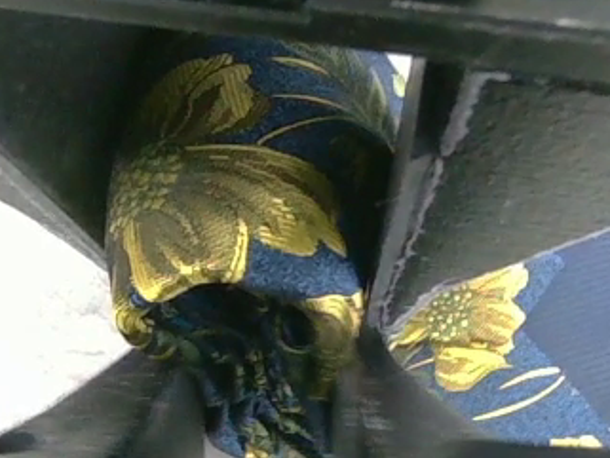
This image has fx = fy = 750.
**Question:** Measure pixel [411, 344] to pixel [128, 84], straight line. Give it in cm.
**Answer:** 8.7

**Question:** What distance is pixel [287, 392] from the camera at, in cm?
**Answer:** 10.7

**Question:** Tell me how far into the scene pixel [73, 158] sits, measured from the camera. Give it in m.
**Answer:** 0.093

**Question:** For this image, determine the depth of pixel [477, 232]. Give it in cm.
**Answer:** 7.2

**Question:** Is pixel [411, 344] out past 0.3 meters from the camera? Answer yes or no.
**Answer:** No

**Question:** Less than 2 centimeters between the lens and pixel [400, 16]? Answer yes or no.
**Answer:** No

